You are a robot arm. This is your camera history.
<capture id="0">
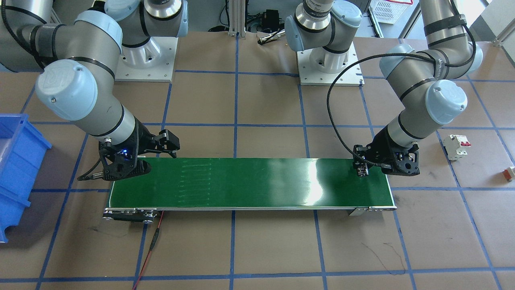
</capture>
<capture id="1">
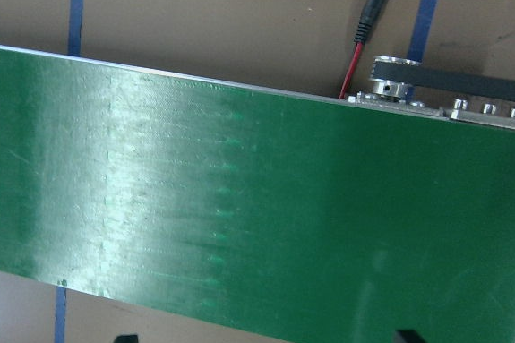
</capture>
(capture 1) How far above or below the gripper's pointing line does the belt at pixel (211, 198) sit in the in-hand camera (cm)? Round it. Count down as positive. -4
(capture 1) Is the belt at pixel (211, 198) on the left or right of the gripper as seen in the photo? left
